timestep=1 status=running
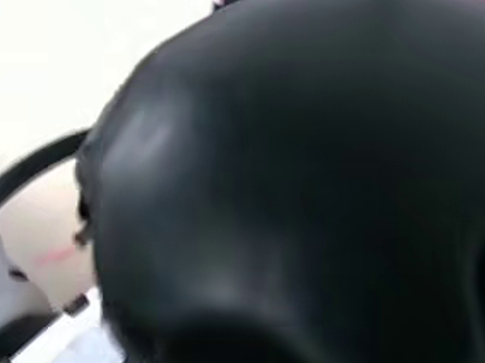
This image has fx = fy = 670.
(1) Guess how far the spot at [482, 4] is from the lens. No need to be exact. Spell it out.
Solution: Sixty-three millimetres
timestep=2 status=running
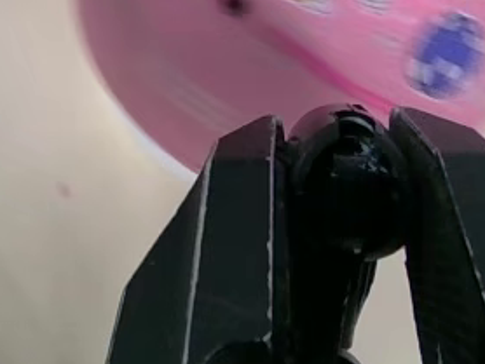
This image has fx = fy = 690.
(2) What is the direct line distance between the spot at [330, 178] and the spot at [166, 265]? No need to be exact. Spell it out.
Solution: Twenty-seven millimetres
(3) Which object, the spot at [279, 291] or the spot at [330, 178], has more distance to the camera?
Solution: The spot at [330, 178]
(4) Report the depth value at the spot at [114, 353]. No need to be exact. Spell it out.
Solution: Sixty-three millimetres
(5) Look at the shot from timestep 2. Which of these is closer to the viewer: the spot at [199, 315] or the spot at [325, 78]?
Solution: The spot at [199, 315]
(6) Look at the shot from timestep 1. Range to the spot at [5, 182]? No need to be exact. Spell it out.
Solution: One hundred sixty-seven millimetres
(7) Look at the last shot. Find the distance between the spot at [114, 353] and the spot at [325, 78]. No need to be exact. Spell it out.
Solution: One hundred twenty-three millimetres
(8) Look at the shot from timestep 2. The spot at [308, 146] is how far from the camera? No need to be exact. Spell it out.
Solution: Eighty-eight millimetres
